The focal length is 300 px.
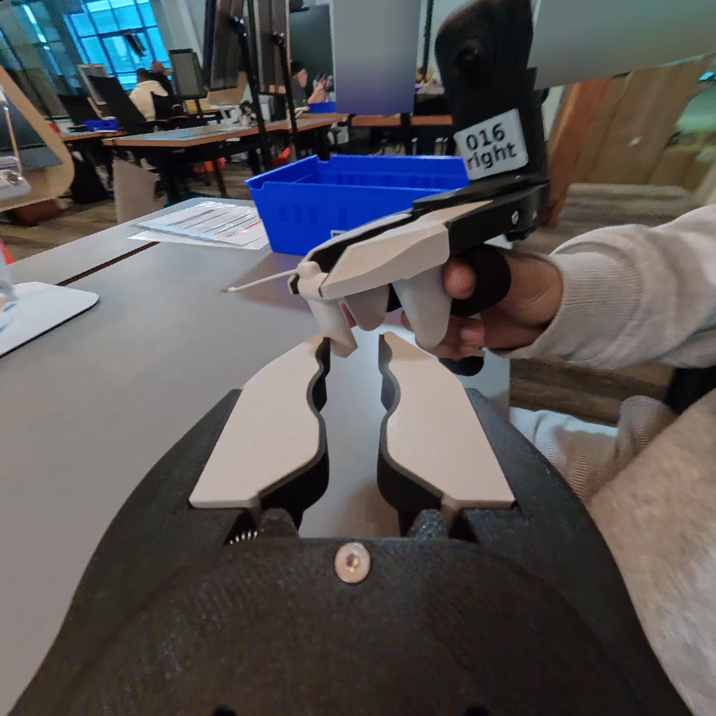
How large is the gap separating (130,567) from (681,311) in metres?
0.295

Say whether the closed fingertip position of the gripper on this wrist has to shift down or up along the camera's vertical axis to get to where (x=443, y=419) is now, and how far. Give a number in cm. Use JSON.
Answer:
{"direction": "down", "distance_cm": 2.6}

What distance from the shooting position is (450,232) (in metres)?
0.122

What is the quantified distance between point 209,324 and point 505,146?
312 millimetres

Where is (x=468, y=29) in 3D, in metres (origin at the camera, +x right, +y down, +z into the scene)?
(0.054, -0.161, 0.147)

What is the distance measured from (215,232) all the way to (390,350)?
57.4 cm

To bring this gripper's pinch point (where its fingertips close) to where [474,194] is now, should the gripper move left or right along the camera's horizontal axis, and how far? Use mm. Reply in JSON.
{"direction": "right", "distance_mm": 62}

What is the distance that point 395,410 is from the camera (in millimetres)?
86

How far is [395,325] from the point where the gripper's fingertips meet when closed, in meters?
0.183

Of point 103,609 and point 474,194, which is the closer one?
point 103,609

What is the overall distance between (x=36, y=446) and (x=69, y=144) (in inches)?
200.72

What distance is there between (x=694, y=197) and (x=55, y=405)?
176.08 inches

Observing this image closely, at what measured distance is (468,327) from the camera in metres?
0.178

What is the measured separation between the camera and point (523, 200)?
0.130 m

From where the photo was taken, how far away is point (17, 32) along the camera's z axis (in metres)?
4.396

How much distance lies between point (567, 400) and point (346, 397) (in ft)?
3.933

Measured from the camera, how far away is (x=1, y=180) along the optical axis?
0.270 metres

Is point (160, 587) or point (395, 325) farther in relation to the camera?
point (395, 325)

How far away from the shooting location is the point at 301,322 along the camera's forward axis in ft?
1.089

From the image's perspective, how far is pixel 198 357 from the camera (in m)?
0.295

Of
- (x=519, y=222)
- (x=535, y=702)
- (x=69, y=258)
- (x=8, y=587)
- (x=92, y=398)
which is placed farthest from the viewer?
(x=69, y=258)

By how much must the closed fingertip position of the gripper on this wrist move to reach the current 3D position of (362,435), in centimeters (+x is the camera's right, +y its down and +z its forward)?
(0.5, 6.6, 7.7)

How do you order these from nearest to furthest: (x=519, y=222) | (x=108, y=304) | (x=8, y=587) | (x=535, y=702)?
(x=535, y=702), (x=519, y=222), (x=8, y=587), (x=108, y=304)

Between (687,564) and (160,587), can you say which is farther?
(687,564)

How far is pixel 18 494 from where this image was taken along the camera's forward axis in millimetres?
198

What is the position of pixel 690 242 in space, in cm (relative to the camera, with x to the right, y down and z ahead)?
(21.5, -7.4, 19.4)

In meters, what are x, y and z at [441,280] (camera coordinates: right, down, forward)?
(0.040, -0.037, 0.143)
